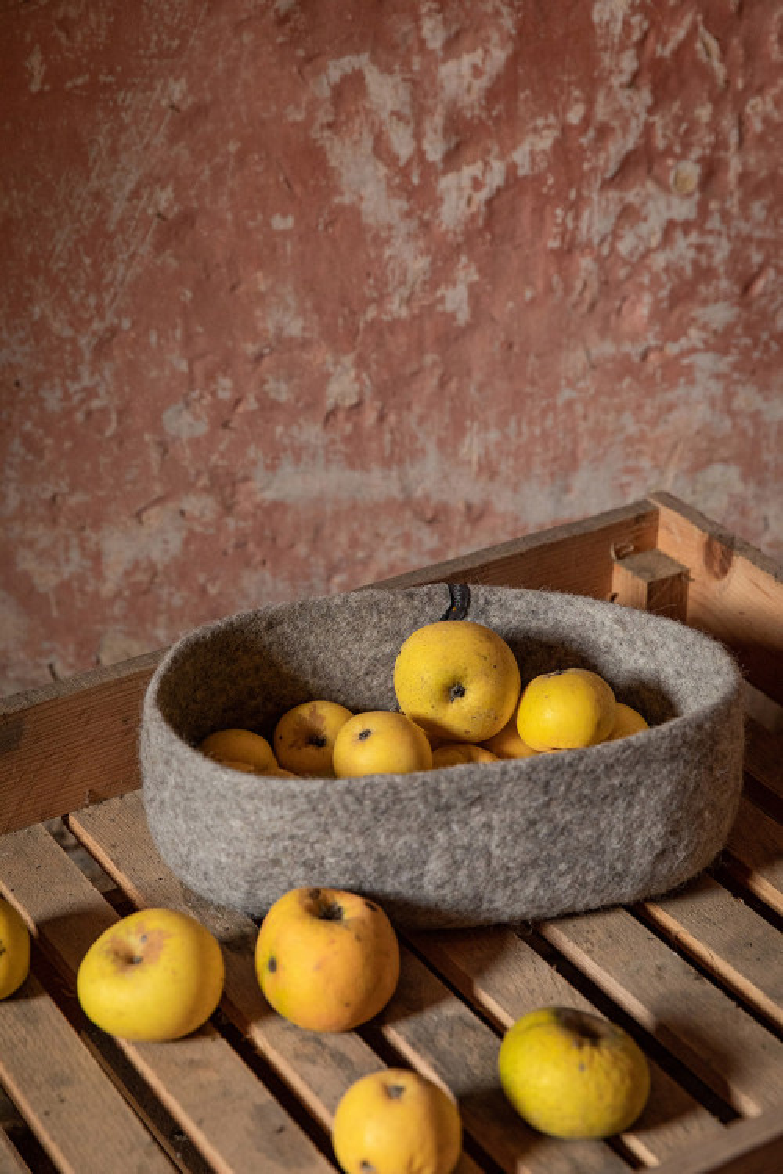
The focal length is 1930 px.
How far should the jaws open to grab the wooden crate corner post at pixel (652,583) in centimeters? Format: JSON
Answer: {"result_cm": 5.4}
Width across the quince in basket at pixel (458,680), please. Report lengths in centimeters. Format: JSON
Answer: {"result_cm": 7.2}
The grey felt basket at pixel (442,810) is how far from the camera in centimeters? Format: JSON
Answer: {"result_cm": 98.4}
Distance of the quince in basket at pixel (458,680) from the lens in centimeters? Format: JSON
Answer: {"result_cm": 107.4}
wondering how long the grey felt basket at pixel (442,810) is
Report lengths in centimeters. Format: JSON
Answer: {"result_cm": 31.7}
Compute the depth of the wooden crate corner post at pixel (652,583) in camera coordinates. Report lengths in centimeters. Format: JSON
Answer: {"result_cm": 128.8}
